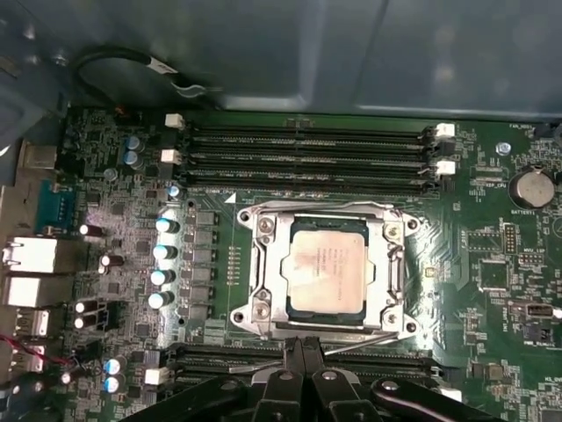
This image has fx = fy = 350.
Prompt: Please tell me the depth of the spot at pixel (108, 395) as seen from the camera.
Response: 190 millimetres

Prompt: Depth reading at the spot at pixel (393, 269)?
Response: 187 millimetres

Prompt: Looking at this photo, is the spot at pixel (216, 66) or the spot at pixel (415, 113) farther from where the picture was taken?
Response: The spot at pixel (415, 113)

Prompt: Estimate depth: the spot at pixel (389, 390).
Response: 104 millimetres

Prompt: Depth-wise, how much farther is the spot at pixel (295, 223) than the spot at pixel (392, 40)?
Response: 56 millimetres

